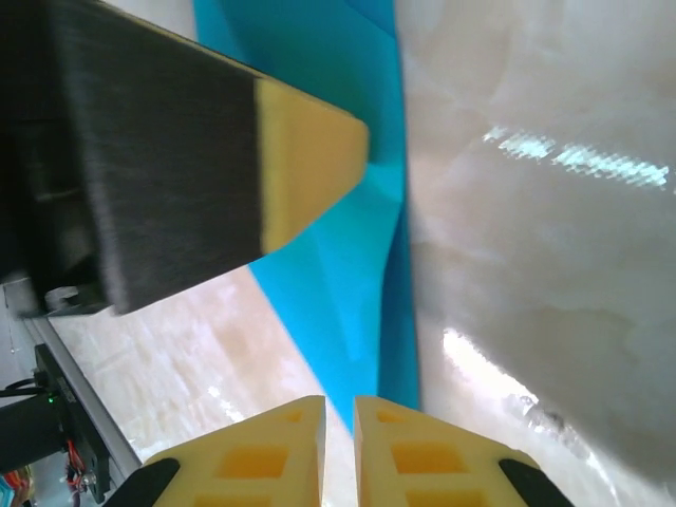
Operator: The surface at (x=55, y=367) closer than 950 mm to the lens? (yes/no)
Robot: Yes
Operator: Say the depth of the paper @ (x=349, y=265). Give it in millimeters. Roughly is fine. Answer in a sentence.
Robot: The camera is separated from the paper @ (x=349, y=265) by 130 mm.
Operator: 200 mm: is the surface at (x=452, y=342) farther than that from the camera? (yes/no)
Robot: No
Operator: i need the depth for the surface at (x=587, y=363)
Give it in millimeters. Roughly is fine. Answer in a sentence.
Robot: The camera is separated from the surface at (x=587, y=363) by 88 mm.
